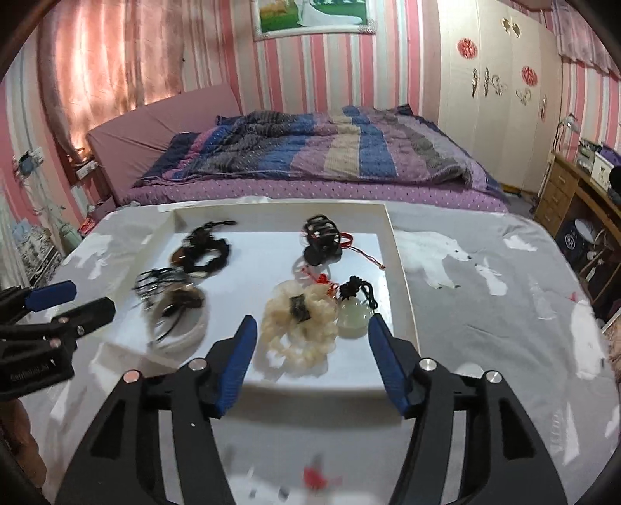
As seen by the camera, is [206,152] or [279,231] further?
[206,152]

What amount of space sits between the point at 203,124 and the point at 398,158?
72.70 inches

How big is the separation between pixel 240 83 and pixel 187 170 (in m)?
1.888

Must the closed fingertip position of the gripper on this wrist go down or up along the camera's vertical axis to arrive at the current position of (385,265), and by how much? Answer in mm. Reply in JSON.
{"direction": "up", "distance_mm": 24}

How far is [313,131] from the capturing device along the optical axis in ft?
4.724

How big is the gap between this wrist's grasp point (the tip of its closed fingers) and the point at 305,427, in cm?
10.1

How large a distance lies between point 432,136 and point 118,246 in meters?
1.796

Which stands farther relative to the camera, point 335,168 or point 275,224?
point 335,168

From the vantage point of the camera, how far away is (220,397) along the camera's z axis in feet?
0.206

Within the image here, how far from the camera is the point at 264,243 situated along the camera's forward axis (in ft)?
1.029

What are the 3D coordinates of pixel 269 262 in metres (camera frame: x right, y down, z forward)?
(-0.050, 0.009, 0.287)

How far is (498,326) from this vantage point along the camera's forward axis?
0.194 metres

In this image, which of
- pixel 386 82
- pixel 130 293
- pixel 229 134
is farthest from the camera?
pixel 386 82

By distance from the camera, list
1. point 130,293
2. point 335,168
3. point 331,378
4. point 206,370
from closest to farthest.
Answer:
point 206,370
point 331,378
point 130,293
point 335,168

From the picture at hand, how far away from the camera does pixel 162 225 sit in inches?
12.31

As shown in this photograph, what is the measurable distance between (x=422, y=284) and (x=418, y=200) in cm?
77.0

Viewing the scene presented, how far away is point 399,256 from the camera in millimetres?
237

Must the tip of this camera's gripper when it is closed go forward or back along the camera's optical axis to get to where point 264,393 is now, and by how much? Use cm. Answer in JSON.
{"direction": "forward", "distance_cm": 4.6}

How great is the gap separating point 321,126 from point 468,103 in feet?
4.797

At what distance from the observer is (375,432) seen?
0.145 meters

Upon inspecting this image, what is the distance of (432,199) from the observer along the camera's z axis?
893 millimetres

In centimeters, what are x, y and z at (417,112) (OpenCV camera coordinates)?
(121.5, -164.0, 219.5)

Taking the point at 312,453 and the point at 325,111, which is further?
the point at 325,111

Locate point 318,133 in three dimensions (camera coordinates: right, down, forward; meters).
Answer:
(0.049, -0.797, 1.433)

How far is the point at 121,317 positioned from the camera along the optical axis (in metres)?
0.220

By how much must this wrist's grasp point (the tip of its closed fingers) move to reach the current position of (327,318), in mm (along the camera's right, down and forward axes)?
(13, 19, 76)

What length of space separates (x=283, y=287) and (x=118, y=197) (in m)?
1.554
